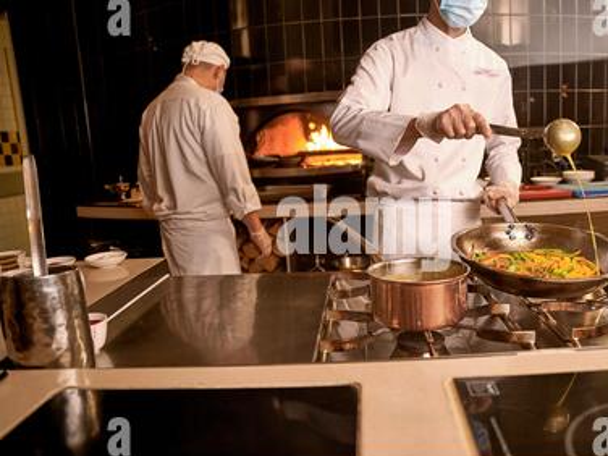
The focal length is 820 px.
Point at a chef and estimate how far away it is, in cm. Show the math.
Position in the image: (198, 168)
Edge pixels: (186, 47), (207, 274)
Apparent size = √((207 - 186)² + (274 - 47)²) = 228 px
Real size ≈ 98.1 cm
Depth = focal length · real size / apparent size = 820 · 98.1 / 228 = 352.8 cm
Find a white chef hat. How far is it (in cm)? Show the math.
Position in the image: (206, 54)
Edge pixels: (185, 52), (228, 57)
Apparent size = √((228 - 185)² + (57 - 52)²) = 43 px
Real size ≈ 18.9 cm
Depth = focal length · real size / apparent size = 820 · 18.9 / 43 = 360.4 cm
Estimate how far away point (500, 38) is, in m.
4.57
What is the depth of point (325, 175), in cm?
428.9
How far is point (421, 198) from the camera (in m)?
2.91
